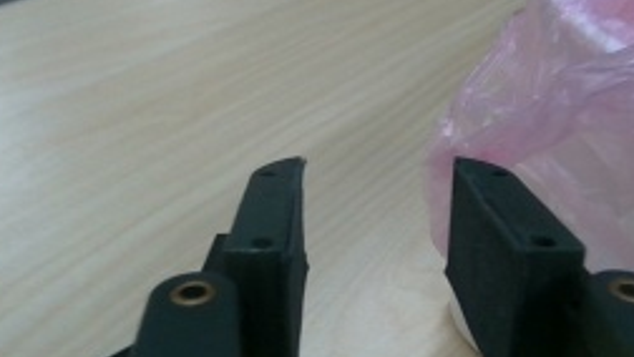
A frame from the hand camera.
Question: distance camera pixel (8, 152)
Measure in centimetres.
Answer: 29.7cm

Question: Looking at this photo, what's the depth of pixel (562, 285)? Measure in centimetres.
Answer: 7.4cm

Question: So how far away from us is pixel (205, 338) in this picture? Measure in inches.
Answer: 2.4in

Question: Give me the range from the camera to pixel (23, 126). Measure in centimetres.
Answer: 31.1cm

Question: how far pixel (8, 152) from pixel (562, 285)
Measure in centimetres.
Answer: 30.0cm

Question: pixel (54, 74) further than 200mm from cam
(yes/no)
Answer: yes

